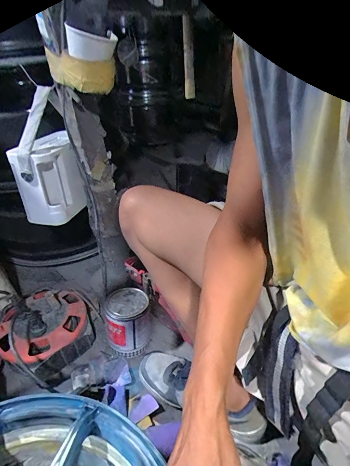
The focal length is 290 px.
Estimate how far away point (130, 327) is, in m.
0.646
